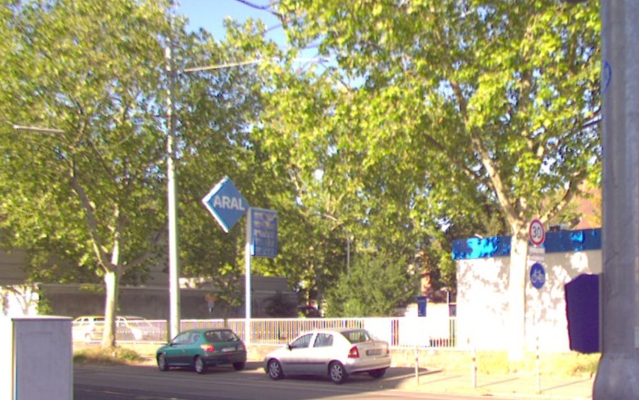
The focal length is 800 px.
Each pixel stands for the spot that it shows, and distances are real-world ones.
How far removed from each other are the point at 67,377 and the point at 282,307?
165ft

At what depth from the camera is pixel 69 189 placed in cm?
3755

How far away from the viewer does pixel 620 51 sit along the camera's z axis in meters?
1.94

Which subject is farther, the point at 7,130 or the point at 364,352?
the point at 7,130

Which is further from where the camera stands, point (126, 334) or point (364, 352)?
point (126, 334)

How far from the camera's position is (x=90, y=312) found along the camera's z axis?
160ft

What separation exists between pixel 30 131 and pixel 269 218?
30.4ft

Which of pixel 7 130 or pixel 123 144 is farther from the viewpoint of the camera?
pixel 123 144

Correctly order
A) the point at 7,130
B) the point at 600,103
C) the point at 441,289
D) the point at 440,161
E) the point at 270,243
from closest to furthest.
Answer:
the point at 600,103 < the point at 440,161 < the point at 7,130 < the point at 270,243 < the point at 441,289

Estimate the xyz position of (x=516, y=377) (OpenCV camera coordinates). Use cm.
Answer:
(506, 439, 1984)

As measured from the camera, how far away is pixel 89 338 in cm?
4005

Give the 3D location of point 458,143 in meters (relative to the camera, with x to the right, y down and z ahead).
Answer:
(3.98, -1.53, 22.98)

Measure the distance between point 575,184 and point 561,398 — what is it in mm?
5943

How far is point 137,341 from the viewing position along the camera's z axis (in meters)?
36.7

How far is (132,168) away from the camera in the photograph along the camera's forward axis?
3865 cm

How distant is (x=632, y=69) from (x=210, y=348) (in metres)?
24.6

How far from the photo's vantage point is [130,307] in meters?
50.5

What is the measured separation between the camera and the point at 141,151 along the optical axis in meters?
37.2

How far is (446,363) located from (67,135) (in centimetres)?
1739

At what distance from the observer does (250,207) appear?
34.3 meters

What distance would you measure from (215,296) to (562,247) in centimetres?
3024

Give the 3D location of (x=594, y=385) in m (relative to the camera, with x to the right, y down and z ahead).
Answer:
(6.32, 4.10, 17.57)

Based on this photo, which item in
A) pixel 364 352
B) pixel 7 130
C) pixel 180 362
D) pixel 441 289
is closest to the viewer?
pixel 364 352
